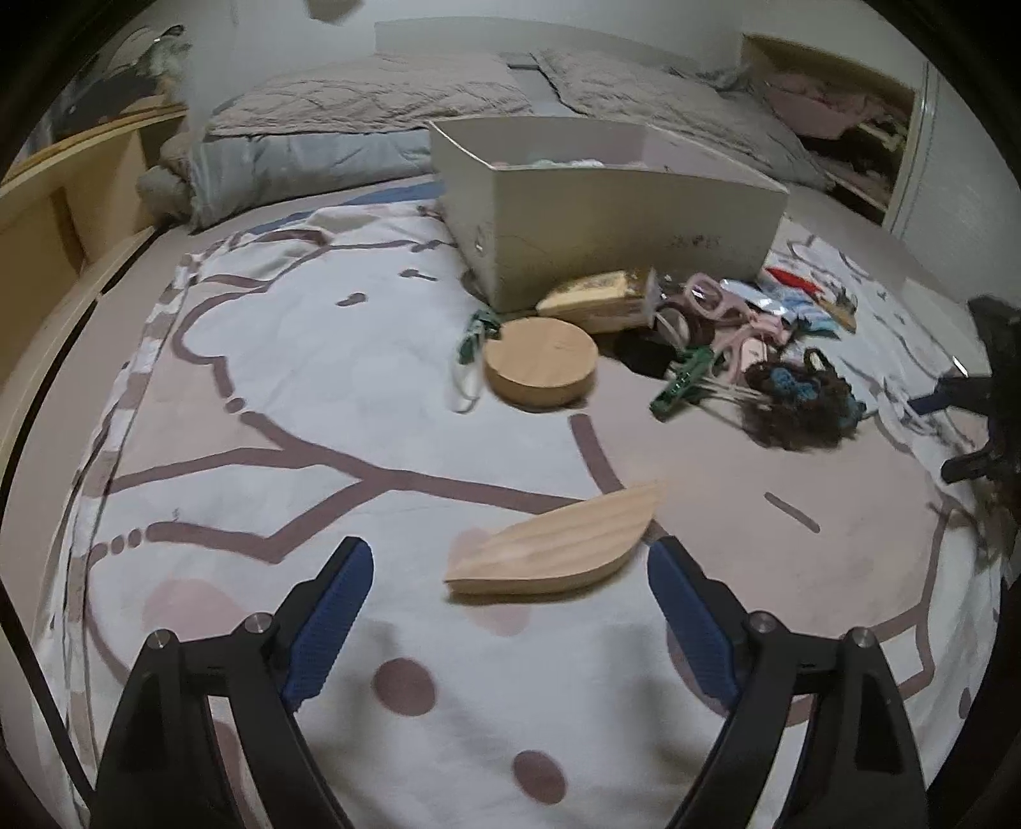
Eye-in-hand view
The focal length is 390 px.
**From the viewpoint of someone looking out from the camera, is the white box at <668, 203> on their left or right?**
right

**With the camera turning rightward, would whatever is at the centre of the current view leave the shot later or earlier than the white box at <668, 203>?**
earlier

